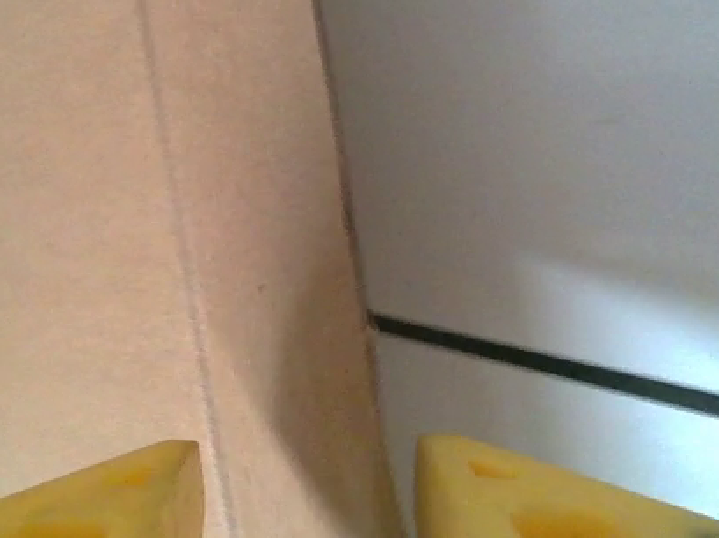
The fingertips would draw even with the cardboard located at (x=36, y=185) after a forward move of 4.7 inches.
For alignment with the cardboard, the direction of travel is left.
